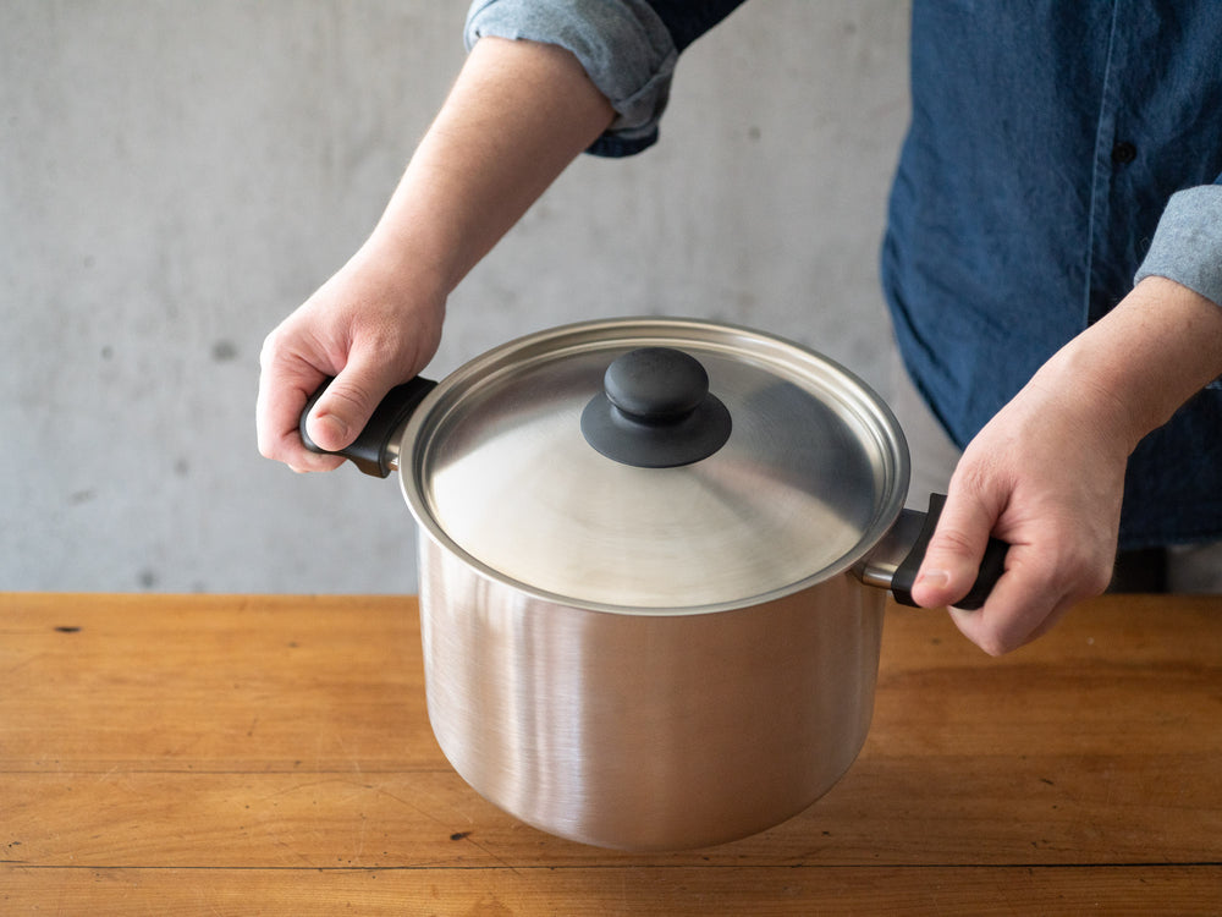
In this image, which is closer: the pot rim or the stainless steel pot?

the stainless steel pot

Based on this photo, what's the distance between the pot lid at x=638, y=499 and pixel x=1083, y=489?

7.8 inches

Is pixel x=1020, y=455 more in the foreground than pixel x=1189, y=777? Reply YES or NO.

YES

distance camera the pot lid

28.3 inches

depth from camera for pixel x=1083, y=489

28.8 inches

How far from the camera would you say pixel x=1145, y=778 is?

33.8 inches

